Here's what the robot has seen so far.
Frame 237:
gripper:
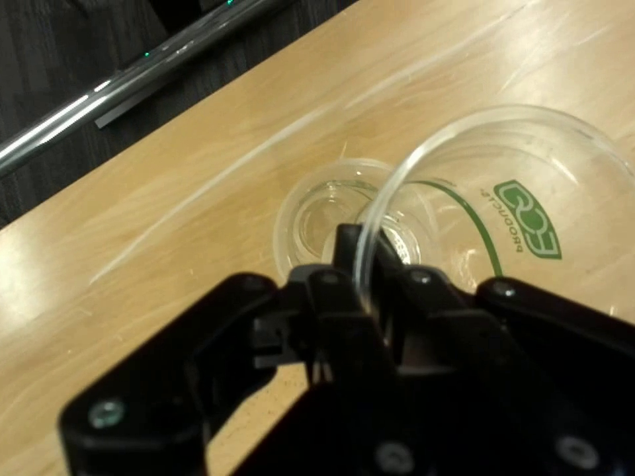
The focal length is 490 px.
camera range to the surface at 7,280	37.9 cm.
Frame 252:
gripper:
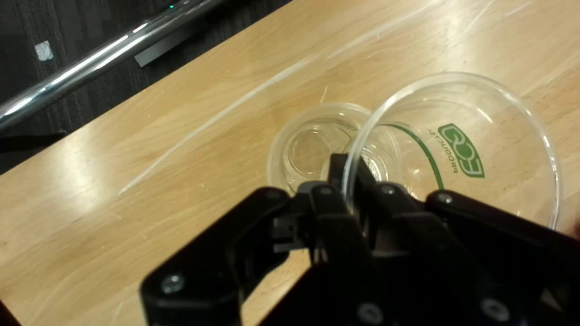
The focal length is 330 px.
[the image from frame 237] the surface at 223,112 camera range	39.4 cm.
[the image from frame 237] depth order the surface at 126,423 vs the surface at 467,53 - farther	The surface at 467,53.
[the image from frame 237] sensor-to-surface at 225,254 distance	39.3 cm.
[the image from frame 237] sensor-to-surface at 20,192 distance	127.0 cm.
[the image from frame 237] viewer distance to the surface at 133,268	38.7 cm.
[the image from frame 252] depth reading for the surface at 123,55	35.2 cm.
